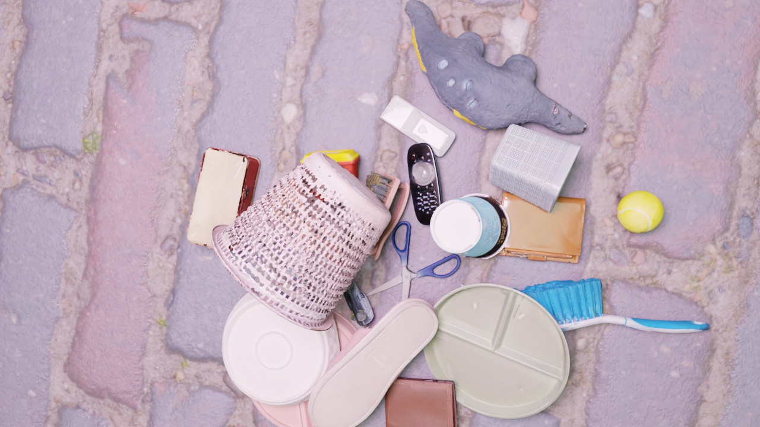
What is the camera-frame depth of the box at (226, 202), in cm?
92.8
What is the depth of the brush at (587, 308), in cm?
85.8
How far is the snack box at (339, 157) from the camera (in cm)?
90.4
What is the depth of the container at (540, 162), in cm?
83.9
